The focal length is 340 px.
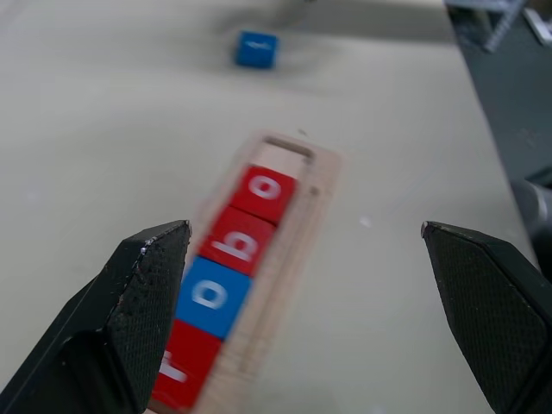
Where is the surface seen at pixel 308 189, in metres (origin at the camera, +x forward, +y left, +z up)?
(0.198, -0.019, 0.011)

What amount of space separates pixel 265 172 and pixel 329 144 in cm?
5.0

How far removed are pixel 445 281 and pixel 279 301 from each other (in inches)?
3.46

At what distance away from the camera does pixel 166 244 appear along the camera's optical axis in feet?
0.275

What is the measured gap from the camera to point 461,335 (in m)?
0.080

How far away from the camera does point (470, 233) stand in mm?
85

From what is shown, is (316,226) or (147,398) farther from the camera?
(316,226)

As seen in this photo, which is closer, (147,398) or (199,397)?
(147,398)

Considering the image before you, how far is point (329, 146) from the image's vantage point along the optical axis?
8.57 inches

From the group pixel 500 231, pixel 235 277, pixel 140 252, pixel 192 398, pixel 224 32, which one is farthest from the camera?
pixel 224 32

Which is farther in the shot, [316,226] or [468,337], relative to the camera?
[316,226]

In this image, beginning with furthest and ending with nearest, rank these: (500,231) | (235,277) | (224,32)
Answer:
(224,32) > (500,231) > (235,277)

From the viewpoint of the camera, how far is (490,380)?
6.9 cm

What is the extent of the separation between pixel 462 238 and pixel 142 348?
7.6 cm

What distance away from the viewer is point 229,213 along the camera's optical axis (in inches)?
7.06

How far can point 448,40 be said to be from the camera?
291 millimetres

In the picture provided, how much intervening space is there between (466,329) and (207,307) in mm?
106

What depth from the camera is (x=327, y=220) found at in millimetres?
189

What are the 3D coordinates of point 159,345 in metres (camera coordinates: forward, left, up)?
(0.078, 0.027, -0.032)

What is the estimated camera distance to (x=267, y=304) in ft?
0.525

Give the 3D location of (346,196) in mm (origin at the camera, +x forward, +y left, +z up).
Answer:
(198, -41, 7)

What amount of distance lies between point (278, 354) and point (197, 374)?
3.5cm
